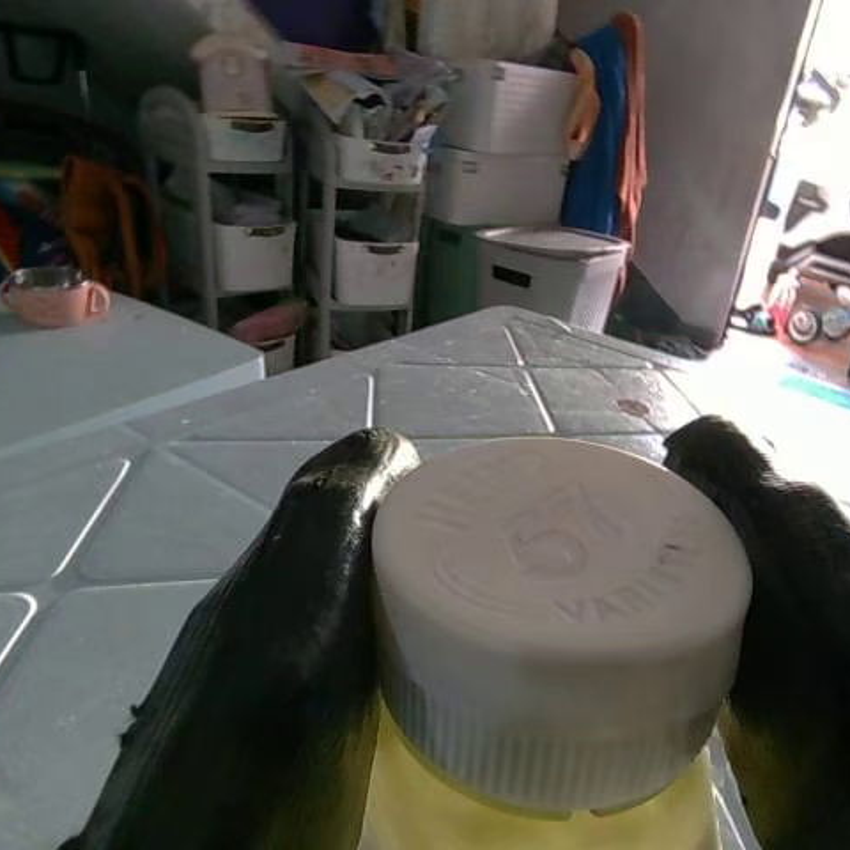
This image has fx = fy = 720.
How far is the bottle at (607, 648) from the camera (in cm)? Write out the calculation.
Actual span ≈ 3.3 cm
Edges: (378, 640), (738, 654)
Span in pixels = √((738 - 378)² + (654 - 640)²) = 360 px
Depth = focal length × actual span / span in pixels = 720 × 3.3 / 360 = 6.6 cm
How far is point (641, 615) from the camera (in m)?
0.06
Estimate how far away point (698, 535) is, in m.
0.07
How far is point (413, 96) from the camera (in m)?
1.52
